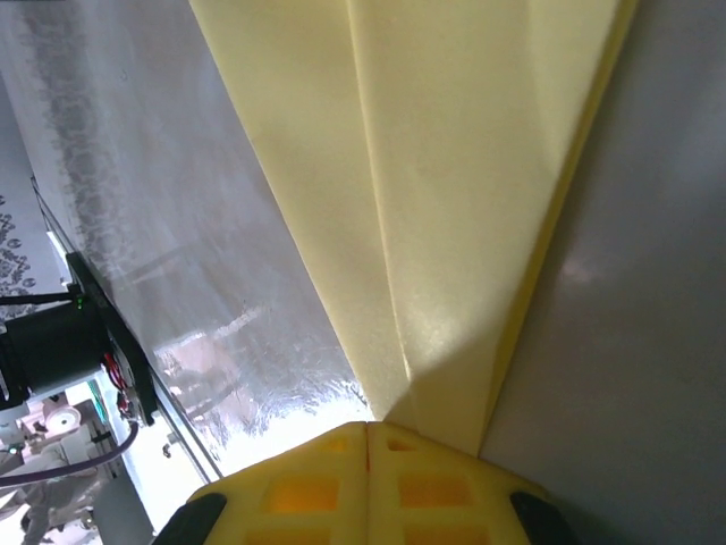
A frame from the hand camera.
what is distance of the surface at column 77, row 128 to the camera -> 0.243 m from the camera.
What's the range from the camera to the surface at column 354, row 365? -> Its depth is about 0.092 m.
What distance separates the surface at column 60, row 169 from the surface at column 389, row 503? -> Straight line: 0.378 m.
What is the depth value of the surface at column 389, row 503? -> That's 0.062 m.
